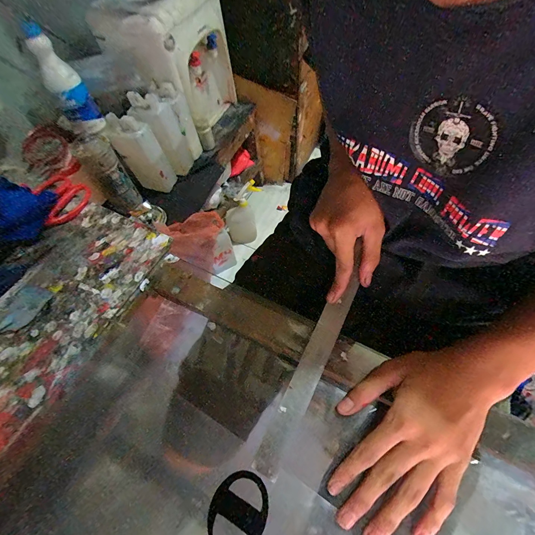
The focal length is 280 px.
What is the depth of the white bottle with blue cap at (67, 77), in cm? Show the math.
Opposite edges: (25, 21), (94, 132)
Physical span ≈ 29.6 cm
Span in the image = √((94 - 25)² + (132 - 21)²) = 131 px
Distance from the camera = focal length × physical span / span in the image = 280 × 29.6 / 131 = 63.3 cm
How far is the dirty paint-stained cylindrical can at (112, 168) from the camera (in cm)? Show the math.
Opposite edges: (80, 134), (136, 210)
Physical span ≈ 23.6 cm
Span in the image = √((136 - 80)² + (210 - 134)²) = 94 px
Distance from the camera = focal length × physical span / span in the image = 280 × 23.6 / 94 = 70.3 cm
